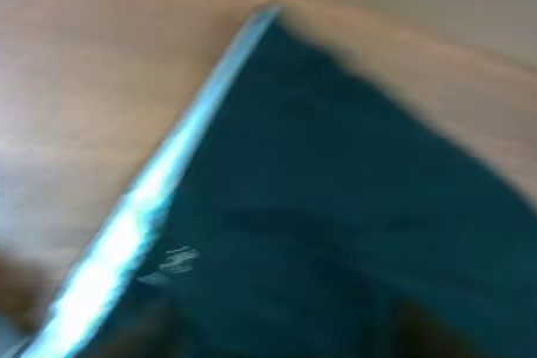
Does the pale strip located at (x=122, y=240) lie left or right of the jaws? Left
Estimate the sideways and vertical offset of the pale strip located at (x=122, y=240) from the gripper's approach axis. Left: 10.6 cm and down: 7.0 cm
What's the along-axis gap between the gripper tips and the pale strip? 13.3 cm
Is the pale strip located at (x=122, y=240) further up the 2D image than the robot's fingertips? Yes
